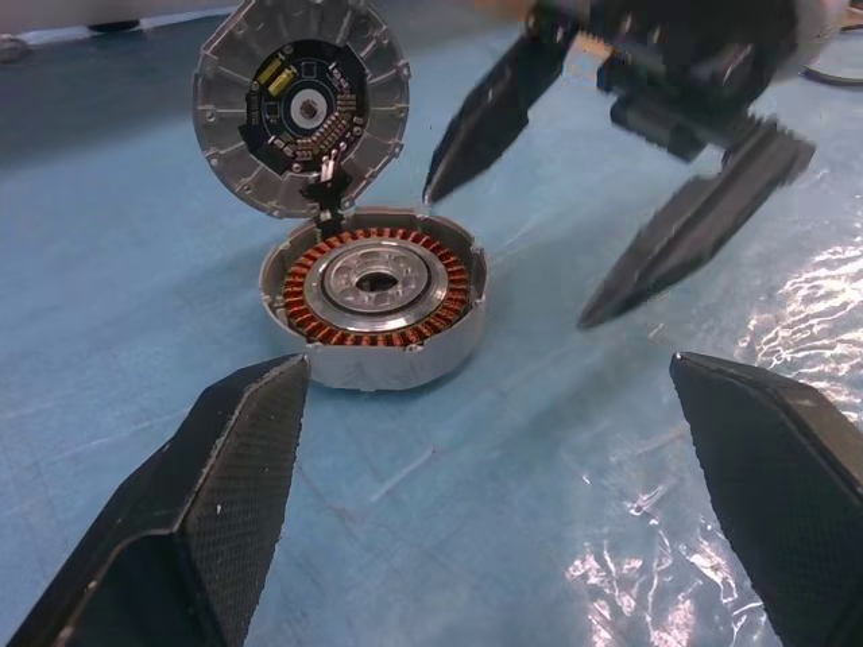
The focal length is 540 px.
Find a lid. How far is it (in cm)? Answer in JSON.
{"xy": [301, 80], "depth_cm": 20.9}
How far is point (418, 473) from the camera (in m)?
0.185
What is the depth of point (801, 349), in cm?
22.6
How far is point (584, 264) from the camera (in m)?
0.266
